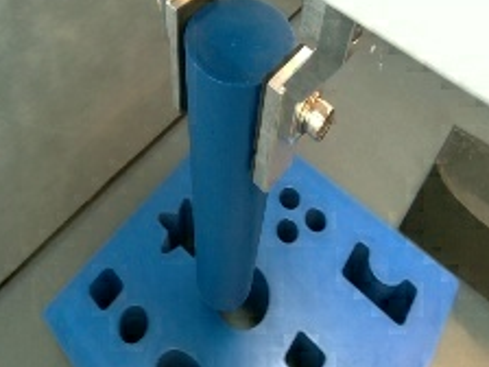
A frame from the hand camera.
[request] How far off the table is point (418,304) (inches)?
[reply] Roughly 1.9 in.
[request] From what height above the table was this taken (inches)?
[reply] Roughly 11.2 in.
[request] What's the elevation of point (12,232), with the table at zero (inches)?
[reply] Roughly 1.0 in.
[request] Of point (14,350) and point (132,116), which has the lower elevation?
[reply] Point (14,350).
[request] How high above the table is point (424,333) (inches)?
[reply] Roughly 1.9 in.
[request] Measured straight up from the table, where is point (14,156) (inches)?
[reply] Roughly 2.2 in.
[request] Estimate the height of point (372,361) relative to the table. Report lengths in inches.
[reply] Roughly 1.9 in.
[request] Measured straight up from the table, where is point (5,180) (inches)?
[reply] Roughly 1.9 in.
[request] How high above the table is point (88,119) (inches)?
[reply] Roughly 1.8 in.
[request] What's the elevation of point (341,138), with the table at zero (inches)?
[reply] Roughly 0.0 in.
